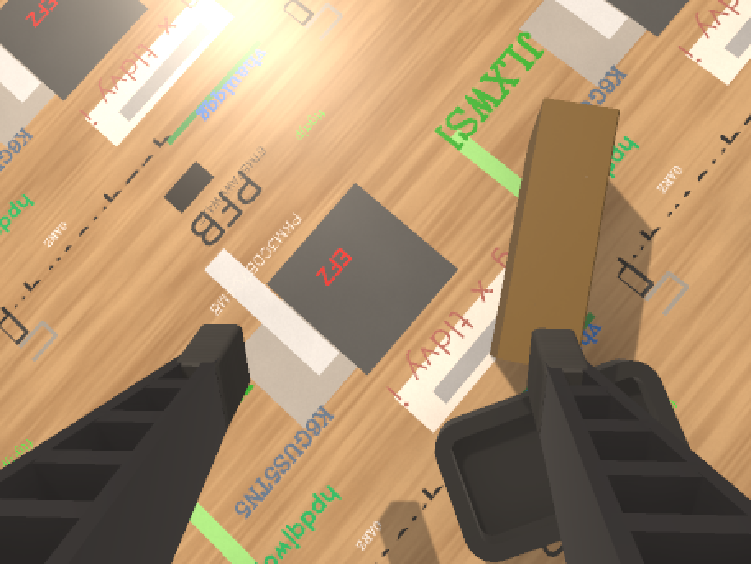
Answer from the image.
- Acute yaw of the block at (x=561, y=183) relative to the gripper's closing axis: 80 deg
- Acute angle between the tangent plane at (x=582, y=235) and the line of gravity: 90 deg
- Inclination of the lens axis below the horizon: 79 deg
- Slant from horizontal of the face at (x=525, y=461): 0 deg
